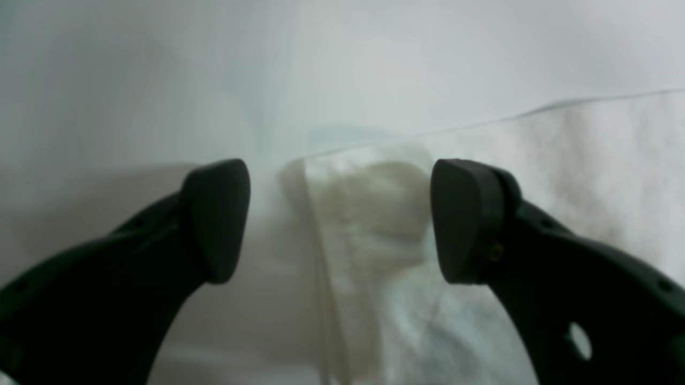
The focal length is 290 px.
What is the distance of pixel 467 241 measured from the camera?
7.7 centimetres

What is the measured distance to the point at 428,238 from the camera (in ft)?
0.40

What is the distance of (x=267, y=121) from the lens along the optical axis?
134 millimetres

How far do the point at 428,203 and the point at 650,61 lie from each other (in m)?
0.11

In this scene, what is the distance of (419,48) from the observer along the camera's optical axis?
0.13 meters

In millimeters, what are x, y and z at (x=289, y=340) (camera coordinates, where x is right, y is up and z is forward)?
(-26, -65, 129)

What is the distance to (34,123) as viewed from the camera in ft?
0.48

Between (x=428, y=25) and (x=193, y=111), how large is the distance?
11.5 cm

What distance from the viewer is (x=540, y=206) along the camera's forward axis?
11.9cm

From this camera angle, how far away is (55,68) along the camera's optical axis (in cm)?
14.5

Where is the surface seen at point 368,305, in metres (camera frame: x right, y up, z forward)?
(0.009, -0.047, 0.125)

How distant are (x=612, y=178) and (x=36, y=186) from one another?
26.9cm

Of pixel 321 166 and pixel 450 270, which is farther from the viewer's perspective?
pixel 321 166

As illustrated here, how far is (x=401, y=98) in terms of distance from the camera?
12.7 centimetres

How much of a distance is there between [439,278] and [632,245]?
0.253ft

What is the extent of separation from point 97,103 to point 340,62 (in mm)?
124

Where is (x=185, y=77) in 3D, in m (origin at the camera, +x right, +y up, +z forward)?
(-0.078, 0.057, 0.139)

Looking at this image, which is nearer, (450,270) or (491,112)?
(450,270)

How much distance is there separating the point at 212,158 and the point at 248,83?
0.126 ft

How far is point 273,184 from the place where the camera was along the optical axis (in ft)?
0.43
